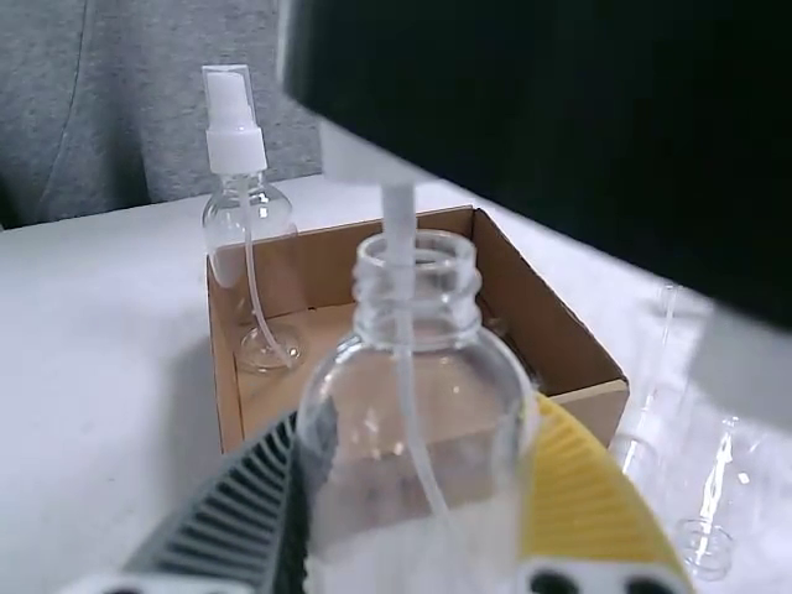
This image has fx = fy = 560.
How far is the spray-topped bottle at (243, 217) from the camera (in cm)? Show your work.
Actual size ≈ 4.4 cm
Endpoints: (203, 225), (291, 208)
Apparent size = sqrt((291 - 203)^2 + (225 - 208)^2) = 90 px
Distance from the camera = focal length * actual size / apparent size = 560 * 4.4 / 90 = 27.4 cm
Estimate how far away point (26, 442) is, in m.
0.27
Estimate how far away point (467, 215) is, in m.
0.34
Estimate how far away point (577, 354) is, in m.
0.26
